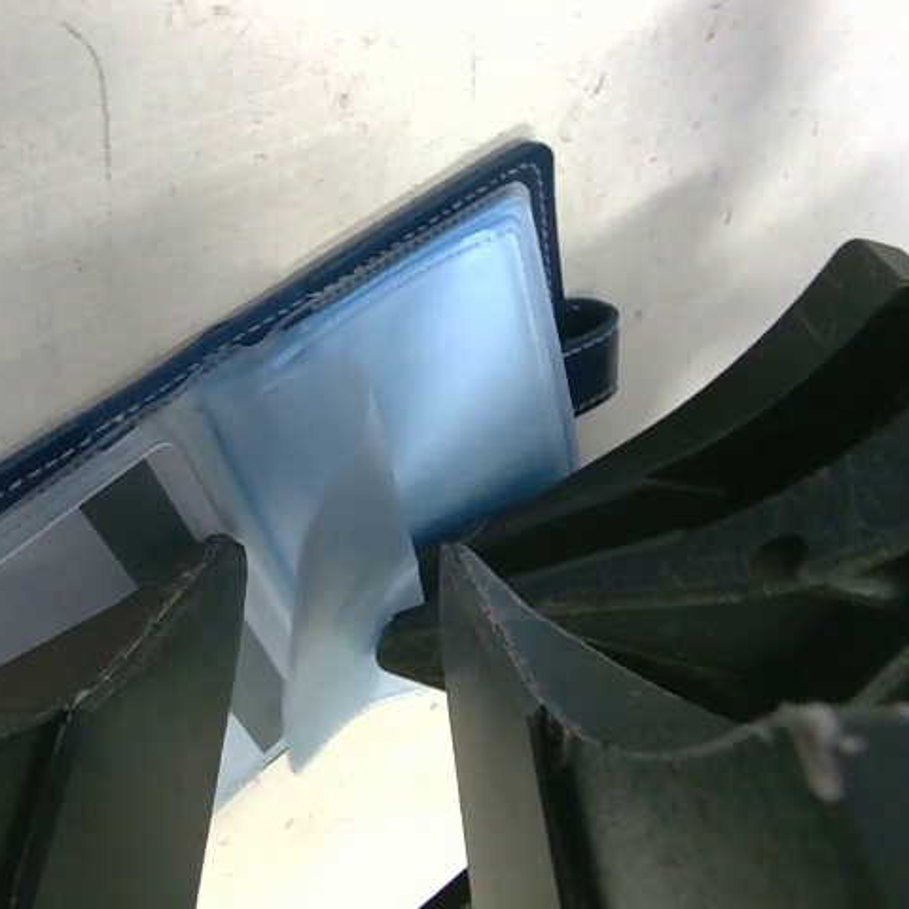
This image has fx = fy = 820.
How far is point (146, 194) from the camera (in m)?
0.119
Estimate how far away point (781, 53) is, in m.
0.199
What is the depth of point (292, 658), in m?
0.175
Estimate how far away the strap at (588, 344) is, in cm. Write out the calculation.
Physical size ~ 2.8 cm
Opposite edges: (588, 298), (588, 411)
Size in the image = 411 - 298 = 113 px
Distance = focal length * physical size / size in the image = 820 * 2.8 / 113 = 20.3 cm
